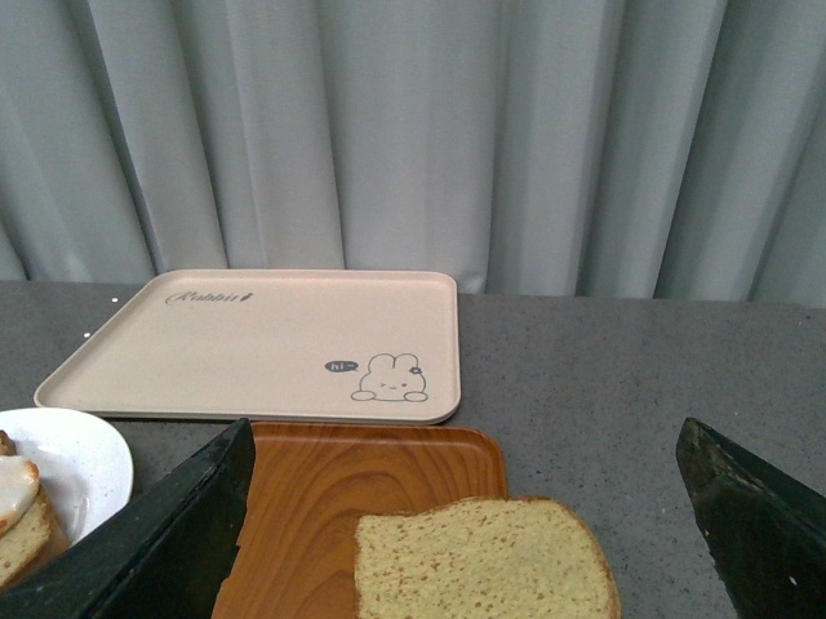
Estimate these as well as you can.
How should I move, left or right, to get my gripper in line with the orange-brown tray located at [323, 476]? Left
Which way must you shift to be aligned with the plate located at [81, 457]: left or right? Left
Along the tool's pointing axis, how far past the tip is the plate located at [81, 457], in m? 0.199 meters
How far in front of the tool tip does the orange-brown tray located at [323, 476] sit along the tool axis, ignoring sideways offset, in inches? 7.8 inches
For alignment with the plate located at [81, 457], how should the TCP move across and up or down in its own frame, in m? Left: 0.256 meters, down: 0.212 meters
